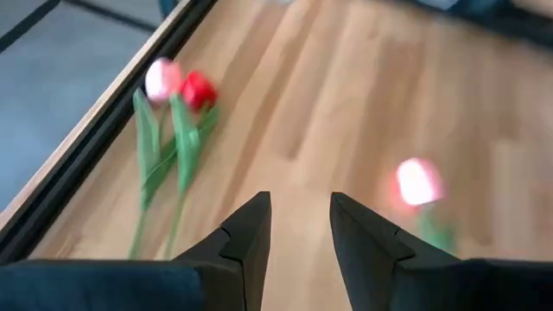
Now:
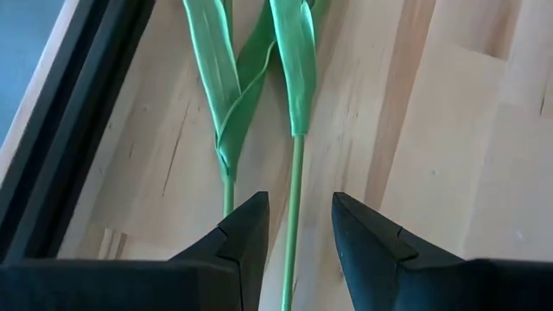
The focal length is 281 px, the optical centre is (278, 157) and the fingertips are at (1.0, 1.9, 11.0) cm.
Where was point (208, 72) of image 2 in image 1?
[143, 155]
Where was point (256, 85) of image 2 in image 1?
[167, 162]
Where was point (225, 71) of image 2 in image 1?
[152, 155]
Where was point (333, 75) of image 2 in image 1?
[207, 165]
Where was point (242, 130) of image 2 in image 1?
[156, 184]
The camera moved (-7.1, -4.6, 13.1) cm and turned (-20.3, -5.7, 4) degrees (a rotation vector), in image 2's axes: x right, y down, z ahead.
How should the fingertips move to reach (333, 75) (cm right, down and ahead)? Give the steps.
In image 1: (207, 165)
Lens distortion: small
Without the rotation = (207, 165) rotated by (20.3, 5.7, -4) degrees = (231, 67)
Shift in x = 231 - 333 = -102 px
Pixels from centre = 231 - 278 = -47 px
Depth = (focal length * move right - pixels from centre * move ahead) / shift = (281 * (-7.1) - (-47) * 13.1) / (-102) = (-1995.1 - (-615.7)) / (-102) = -1379.4 / (-102) = 13.5 cm
Right of the camera = (x - centre x) * depth / focal length = (333 - 278) * 13.5 / 281 = 2.6 cm
Down from the camera = (y - centre y) * depth / focal length = (75 - 157) * 13.5 / 281 = -3.9 cm
From the fingertips = (right, down, depth) - fingertips = (2.6, -3.9, 13.5) - (1.0, 1.9, 11.0) = (1.6, -5.8, 2.5) cm
If I closed now, would that point be between the fingertips? no
